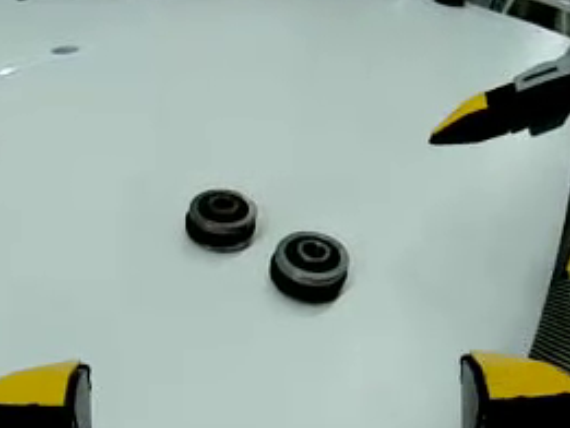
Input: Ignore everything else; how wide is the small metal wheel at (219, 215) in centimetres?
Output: 4.1
